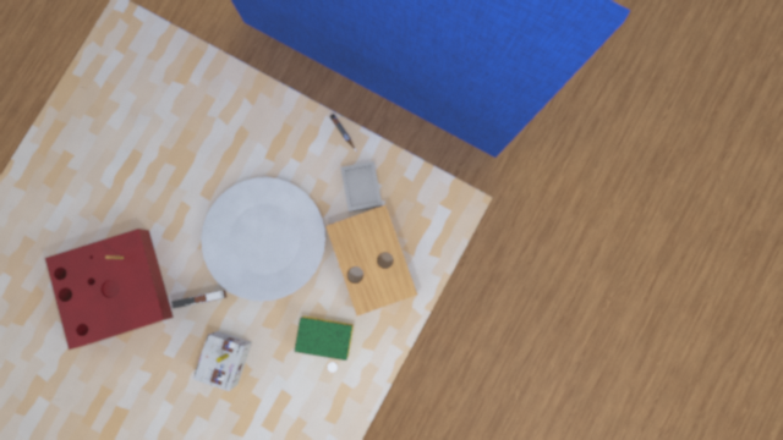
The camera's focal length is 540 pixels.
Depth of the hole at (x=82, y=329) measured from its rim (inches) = 0.9
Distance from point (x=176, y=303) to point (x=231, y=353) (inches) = 6.3
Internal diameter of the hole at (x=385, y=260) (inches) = 1.4
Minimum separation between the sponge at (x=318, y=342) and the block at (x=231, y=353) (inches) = 3.8
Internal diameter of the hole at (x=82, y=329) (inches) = 1.0
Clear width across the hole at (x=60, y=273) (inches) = 1.1
